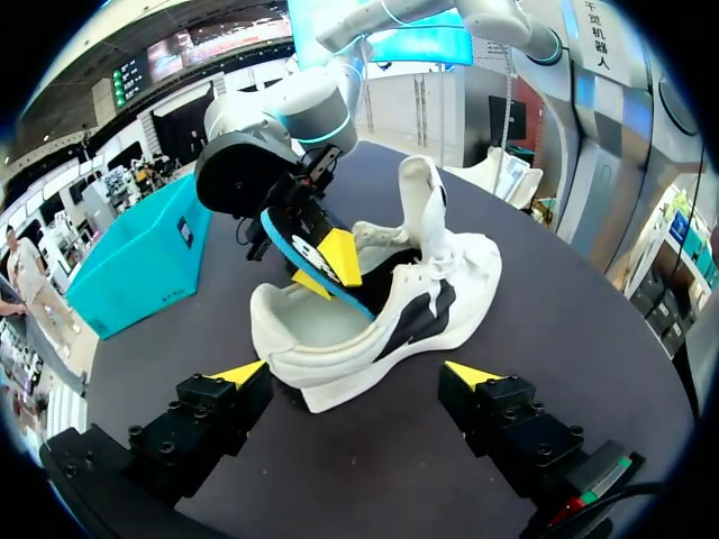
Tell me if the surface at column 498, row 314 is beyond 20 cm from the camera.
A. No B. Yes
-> B
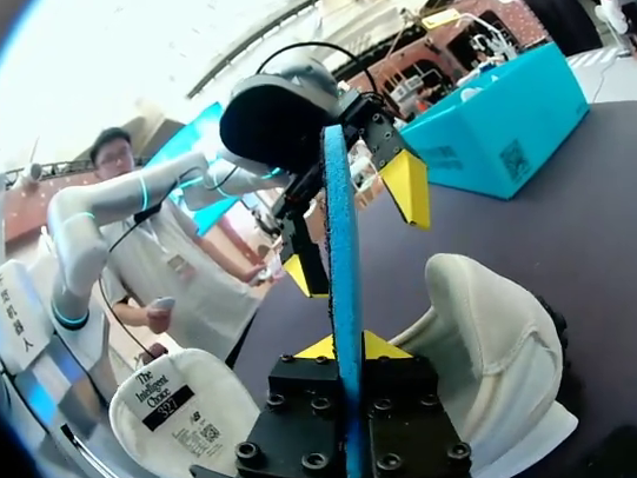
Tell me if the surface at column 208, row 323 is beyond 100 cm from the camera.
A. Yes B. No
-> B
